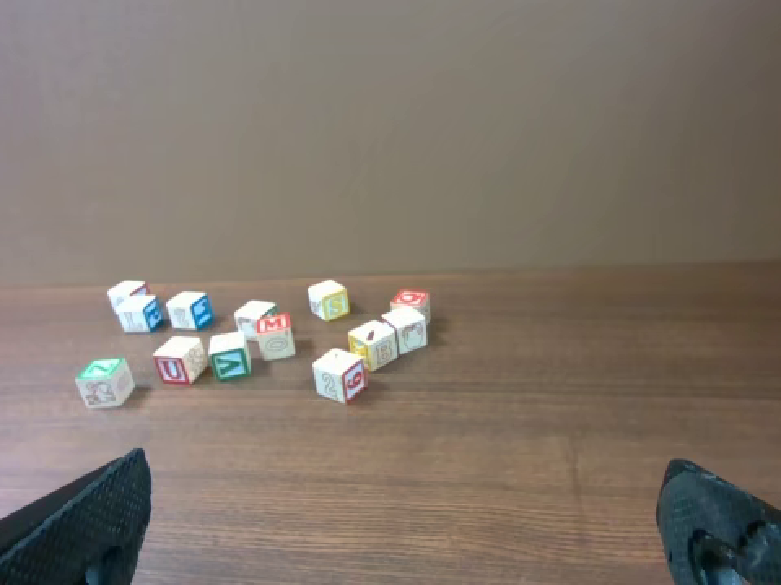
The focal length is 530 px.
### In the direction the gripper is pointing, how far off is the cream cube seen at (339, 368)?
Still 0.281 m.

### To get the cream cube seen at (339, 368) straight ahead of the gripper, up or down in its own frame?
Shift down.

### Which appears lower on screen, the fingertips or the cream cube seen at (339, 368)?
The fingertips are lower in the photo.

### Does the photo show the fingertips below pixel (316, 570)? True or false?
False.

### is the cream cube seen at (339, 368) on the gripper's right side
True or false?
False.

